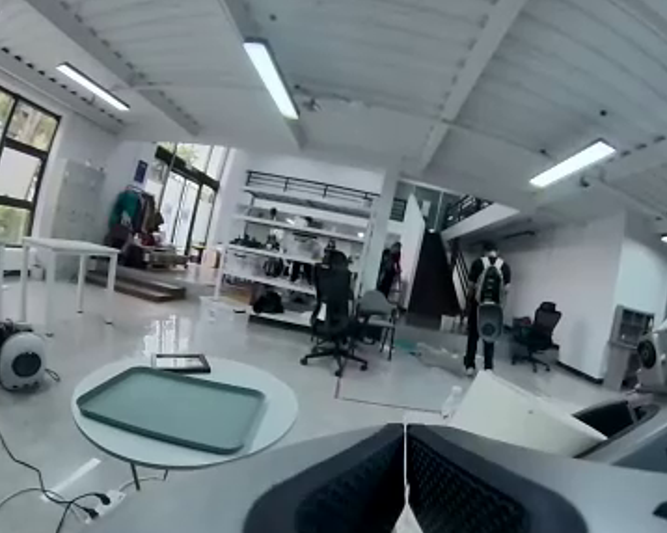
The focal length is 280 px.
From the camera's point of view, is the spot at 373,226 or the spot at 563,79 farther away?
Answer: The spot at 373,226
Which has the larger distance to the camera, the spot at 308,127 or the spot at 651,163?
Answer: The spot at 308,127
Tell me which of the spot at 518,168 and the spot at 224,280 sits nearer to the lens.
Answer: The spot at 518,168
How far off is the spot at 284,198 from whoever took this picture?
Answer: ~4.24 metres
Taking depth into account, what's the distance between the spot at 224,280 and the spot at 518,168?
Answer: ~4.39 metres
